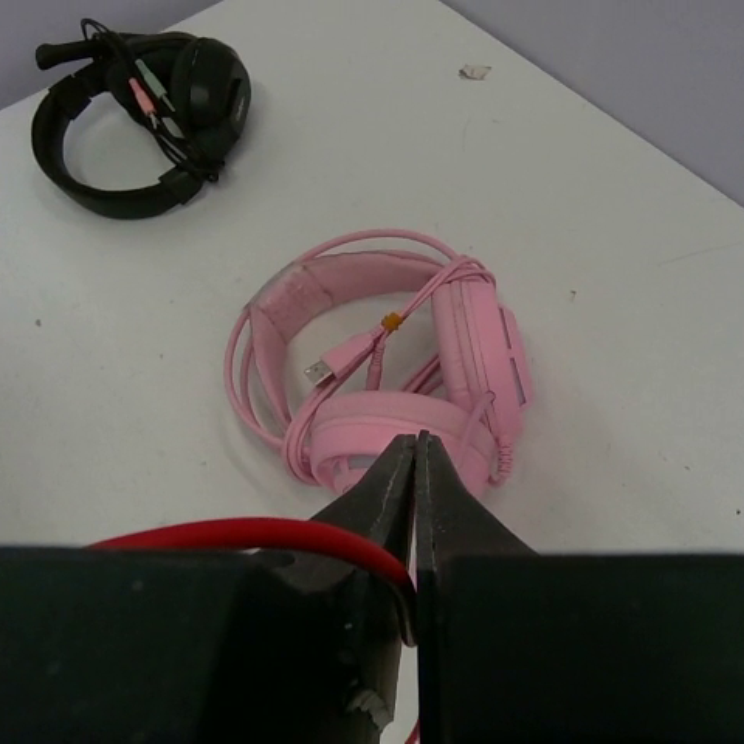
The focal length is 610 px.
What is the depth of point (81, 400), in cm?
43.3
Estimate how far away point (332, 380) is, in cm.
34.9
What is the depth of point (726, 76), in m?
0.45
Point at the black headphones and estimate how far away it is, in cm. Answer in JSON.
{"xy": [182, 84], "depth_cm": 48.2}
